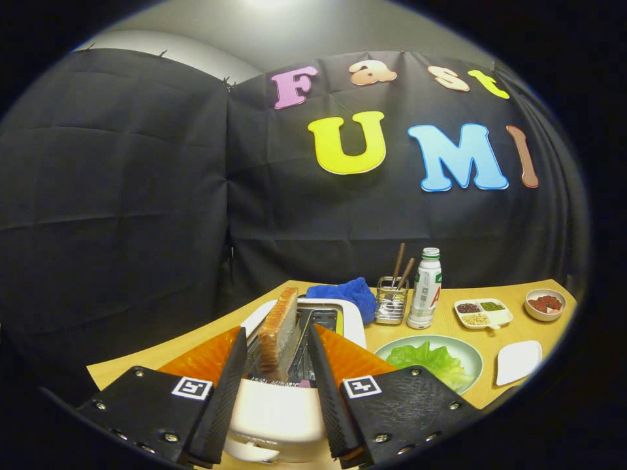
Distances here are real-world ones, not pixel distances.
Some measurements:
What distance separates pixel (312, 156) from pixel (122, 305)? Reply in plain English.
My estimate is 100.1 centimetres.
Tell me how far into the scene pixel (212, 345) sits, measured from the camera. Reply in plain English.
The depth is 9.5 centimetres.
Pixel (220, 160) — depth? Reply in plain English.
The depth is 96.0 centimetres.
